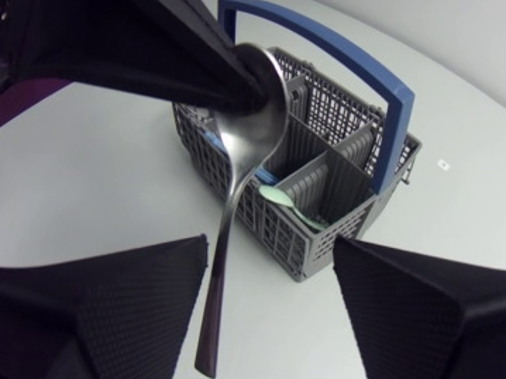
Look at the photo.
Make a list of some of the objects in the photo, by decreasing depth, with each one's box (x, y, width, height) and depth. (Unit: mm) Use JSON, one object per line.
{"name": "gray plastic cutlery basket", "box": [173, 48, 247, 234], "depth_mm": 281}
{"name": "light green plastic spoon", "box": [259, 185, 68, 47], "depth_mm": 237}

